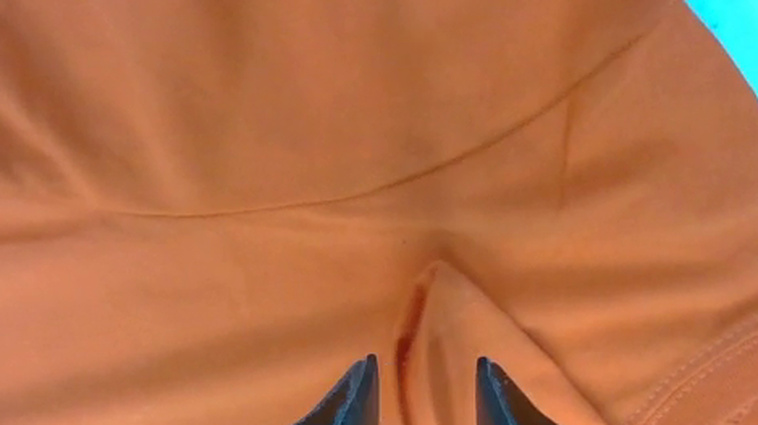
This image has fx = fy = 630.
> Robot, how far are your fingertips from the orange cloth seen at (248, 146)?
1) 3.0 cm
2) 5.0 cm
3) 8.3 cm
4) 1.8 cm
3
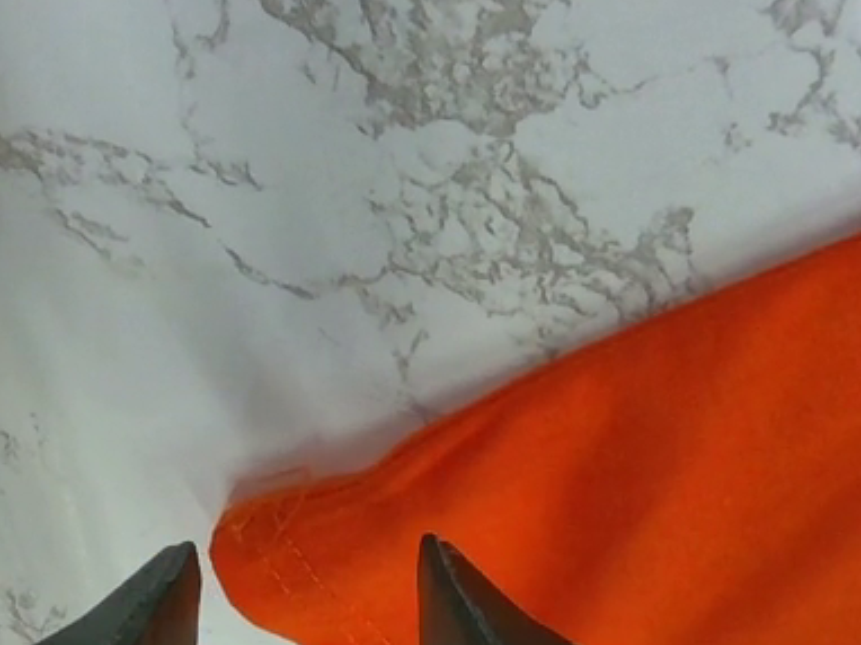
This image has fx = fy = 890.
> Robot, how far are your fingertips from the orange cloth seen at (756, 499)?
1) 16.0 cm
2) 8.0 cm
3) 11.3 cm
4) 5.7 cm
2
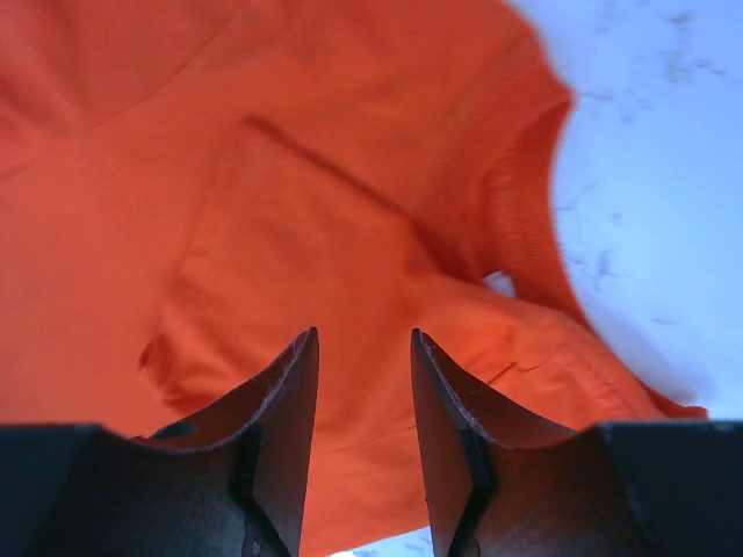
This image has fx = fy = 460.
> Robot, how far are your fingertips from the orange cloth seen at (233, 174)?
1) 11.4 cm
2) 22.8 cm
1
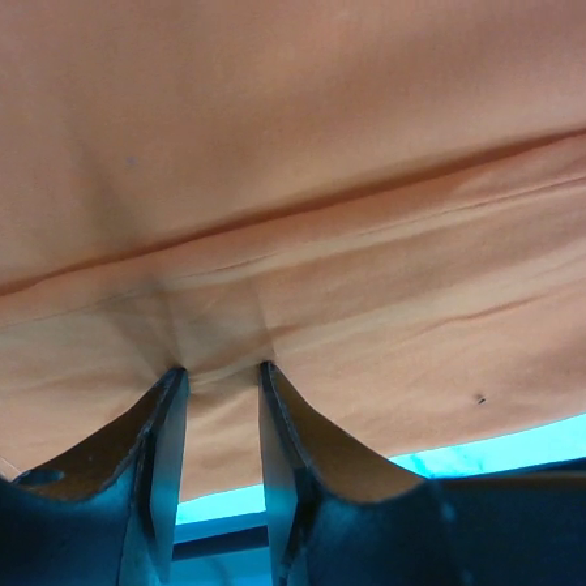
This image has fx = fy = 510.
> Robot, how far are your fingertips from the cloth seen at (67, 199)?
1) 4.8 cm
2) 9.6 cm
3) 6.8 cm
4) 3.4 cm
3
